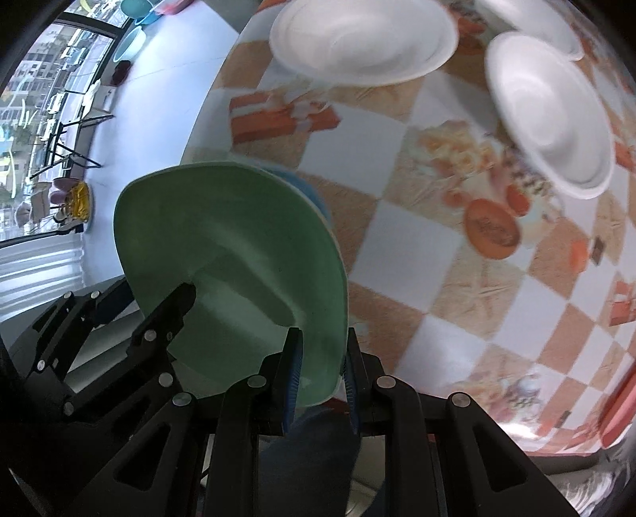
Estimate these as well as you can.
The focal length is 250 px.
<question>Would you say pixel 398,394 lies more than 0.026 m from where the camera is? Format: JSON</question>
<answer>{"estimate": true}</answer>
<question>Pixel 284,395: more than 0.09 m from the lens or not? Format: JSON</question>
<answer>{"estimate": false}</answer>
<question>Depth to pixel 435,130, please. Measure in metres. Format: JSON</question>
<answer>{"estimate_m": 0.147}</answer>
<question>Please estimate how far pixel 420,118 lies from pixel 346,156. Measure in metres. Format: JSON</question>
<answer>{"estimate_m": 0.066}</answer>
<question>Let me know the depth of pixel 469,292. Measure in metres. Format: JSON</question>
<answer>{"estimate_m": 0.162}</answer>
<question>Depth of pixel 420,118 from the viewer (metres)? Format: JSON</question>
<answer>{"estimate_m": 0.148}</answer>
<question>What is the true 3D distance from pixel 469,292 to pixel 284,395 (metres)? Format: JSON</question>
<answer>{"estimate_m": 0.156}</answer>
